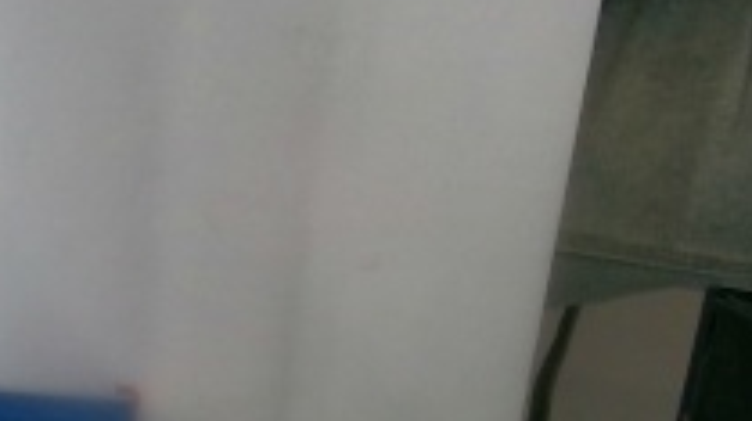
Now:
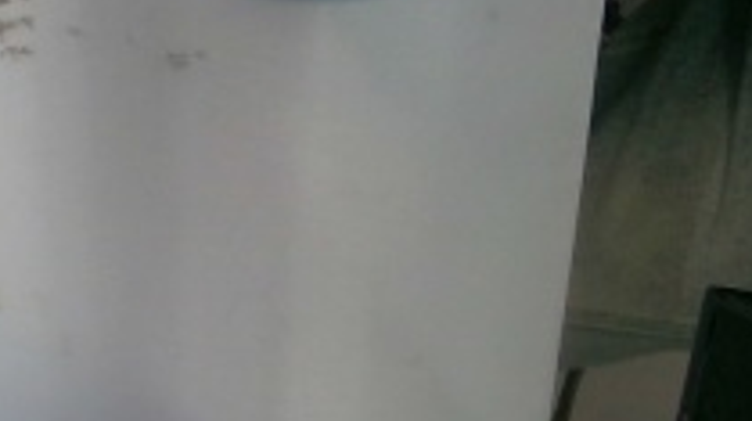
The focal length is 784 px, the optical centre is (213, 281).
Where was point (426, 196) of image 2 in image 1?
[395, 40]
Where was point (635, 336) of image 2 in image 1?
[627, 267]
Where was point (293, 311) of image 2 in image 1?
[216, 196]
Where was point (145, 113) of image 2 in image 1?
out of view
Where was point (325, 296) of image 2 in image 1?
[259, 177]
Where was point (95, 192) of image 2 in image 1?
out of view
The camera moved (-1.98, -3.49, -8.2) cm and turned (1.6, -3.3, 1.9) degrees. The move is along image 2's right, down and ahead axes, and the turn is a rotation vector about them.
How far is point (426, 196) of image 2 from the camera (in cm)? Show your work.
Same point in image 1: (395, 40)
Lens distortion: small
Without the rotation = (395, 40) rotated by (-1.6, 3.3, -1.9) degrees = (434, 54)
Disparity in y = 54 - 196 = -142 px
Pixels from centre = 54 - 281 = -227 px
Depth = (focal length × move down - pixels from centre × move ahead) / disparity = (784 × (-3.49) - (-227) × (-8.2)) / (-142) = (-2736.16 - 1861.4) / (-142) = -4597.56 / (-142) = 32.4 cm
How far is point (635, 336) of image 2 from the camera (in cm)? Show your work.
Same point in image 1: (627, 267)
Lens distortion: small
Without the rotation = (627, 267) rotated by (-1.6, 3.3, -1.9) degrees = (686, 274)
Disparity in y = 274 - 336 = -62 px
Pixels from centre = 274 - 281 = -7 px
Depth = (focal length × move down - pixels from centre × move ahead) / disparity = (784 × (-3.49) - (-7) × (-8.2)) / (-62) = (-2736.16 - 57.4) / (-62) = -2793.56 / (-62) = 45.1 cm
